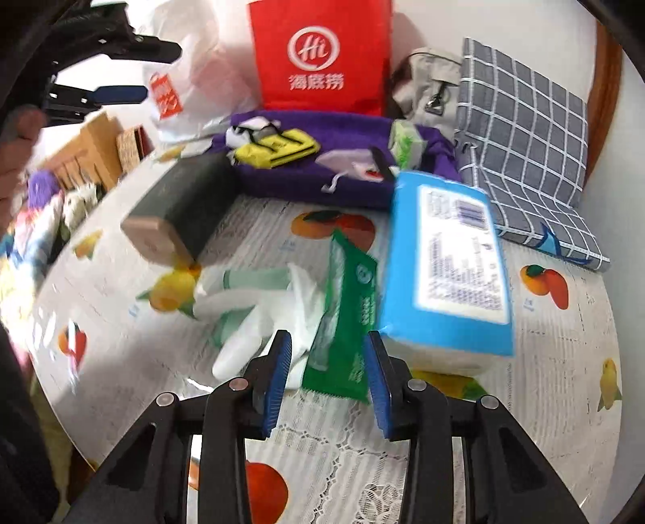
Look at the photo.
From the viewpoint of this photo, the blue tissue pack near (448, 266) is 142 mm away.
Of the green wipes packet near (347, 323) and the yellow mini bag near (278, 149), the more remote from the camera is the yellow mini bag.
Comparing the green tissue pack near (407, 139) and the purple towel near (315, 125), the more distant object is the purple towel.
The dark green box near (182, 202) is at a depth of 188 mm.
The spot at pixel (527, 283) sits 197 mm from the camera.
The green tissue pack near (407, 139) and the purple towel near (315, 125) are 182 mm apart.
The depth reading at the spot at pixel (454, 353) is 118 mm.
